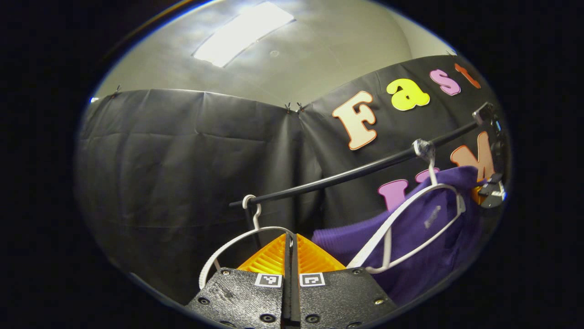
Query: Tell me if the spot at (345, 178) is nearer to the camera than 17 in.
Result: yes
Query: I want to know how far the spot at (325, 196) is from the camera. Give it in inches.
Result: approximately 32.0 in
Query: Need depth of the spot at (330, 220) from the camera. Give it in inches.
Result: approximately 30.0 in
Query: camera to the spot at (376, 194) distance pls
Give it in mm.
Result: approximately 598 mm
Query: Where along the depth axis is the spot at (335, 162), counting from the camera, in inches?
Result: approximately 30.0 in
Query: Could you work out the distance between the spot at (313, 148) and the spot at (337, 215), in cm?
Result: approximately 47.8 cm
